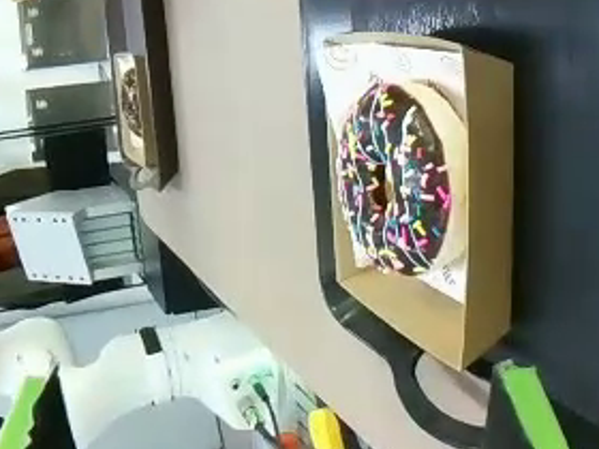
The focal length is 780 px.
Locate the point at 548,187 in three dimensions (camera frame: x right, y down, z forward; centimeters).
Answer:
(10.5, -1.5, 31.6)

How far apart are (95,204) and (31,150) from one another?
2227 mm

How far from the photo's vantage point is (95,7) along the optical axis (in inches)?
163.29

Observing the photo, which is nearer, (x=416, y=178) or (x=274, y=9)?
(x=416, y=178)

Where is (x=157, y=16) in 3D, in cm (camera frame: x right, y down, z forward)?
(-17.0, -24.9, 89.8)

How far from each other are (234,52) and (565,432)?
47.6 cm

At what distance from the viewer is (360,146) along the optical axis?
382 millimetres

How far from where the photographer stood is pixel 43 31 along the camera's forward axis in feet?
13.250

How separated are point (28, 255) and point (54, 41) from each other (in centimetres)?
225.7

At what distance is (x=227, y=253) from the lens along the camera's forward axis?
809 millimetres

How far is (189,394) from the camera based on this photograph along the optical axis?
113.5cm

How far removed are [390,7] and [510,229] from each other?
0.144m

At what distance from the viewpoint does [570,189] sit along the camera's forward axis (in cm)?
30.4

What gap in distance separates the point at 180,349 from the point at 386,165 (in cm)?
81.8

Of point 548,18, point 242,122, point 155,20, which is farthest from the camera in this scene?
point 155,20

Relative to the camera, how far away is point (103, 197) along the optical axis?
2.266m

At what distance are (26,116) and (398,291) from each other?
4.098 metres

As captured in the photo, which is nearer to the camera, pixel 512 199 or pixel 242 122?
pixel 512 199

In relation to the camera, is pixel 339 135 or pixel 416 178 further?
pixel 339 135

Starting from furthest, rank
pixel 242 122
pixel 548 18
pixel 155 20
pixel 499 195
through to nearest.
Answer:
pixel 155 20 → pixel 242 122 → pixel 499 195 → pixel 548 18

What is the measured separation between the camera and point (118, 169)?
2522 mm

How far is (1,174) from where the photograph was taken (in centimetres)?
405.7

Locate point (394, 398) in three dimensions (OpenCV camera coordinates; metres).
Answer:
(0.063, 0.115, 0.500)
